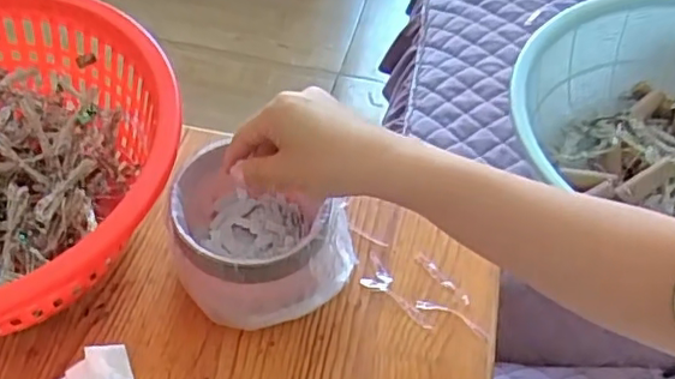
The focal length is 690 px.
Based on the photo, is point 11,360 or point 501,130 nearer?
point 11,360

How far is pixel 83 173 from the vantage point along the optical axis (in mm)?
528

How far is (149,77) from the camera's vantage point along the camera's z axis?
0.527m

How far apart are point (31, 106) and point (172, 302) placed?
0.701ft

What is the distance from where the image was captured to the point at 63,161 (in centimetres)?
56.9

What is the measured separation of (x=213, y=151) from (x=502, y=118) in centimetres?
38.8

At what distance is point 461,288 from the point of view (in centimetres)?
54.9

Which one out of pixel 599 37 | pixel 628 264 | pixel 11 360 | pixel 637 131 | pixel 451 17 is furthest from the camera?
pixel 451 17

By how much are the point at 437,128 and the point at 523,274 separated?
390 mm

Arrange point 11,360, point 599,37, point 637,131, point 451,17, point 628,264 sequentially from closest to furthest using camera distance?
point 628,264, point 11,360, point 637,131, point 599,37, point 451,17

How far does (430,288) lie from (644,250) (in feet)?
0.579

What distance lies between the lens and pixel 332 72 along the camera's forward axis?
60.15 inches

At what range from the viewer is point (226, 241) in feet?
1.786

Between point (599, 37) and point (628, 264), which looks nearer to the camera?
point (628, 264)

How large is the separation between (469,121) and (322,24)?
88.9 cm

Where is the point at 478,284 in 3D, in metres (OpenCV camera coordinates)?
(0.107, 0.075, 0.545)

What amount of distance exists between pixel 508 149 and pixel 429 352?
315 millimetres

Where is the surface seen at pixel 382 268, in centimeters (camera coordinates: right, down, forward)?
(3.4, 6.4, 55.5)

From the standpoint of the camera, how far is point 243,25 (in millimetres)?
1586

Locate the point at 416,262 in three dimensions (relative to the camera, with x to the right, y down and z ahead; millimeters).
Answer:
(61, 59, 561)

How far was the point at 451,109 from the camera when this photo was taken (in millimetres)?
817

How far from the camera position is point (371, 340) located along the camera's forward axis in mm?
514

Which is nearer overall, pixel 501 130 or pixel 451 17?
pixel 501 130
